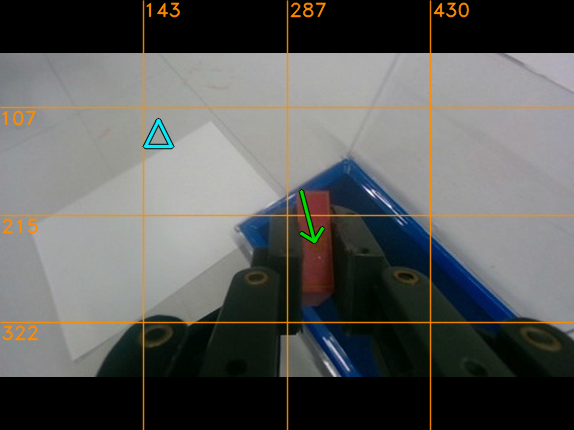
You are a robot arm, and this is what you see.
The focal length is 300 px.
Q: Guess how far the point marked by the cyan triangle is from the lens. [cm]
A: ~23.6 cm
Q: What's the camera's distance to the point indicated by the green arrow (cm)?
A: ~9.3 cm
